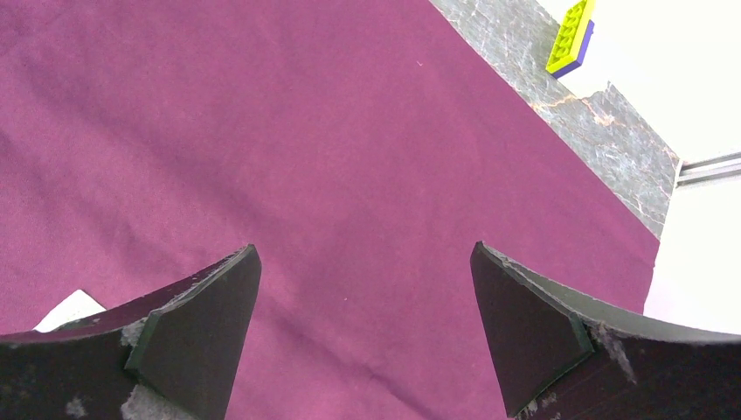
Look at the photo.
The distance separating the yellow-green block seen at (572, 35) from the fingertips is forty centimetres.
